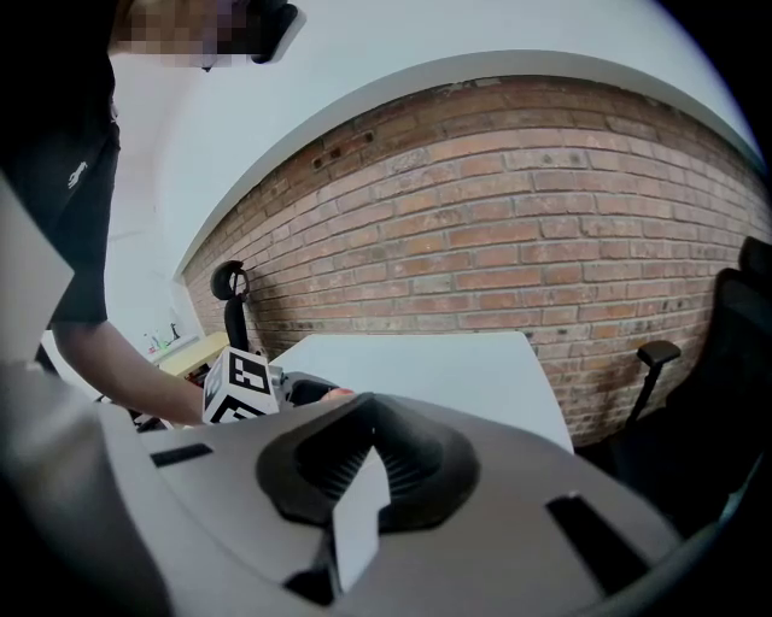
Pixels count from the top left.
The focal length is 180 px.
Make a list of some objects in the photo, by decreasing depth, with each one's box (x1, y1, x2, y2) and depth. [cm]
black office chair: [210, 260, 250, 352], 58.8 cm
black and white marker cube: [203, 347, 279, 424], 14.8 cm

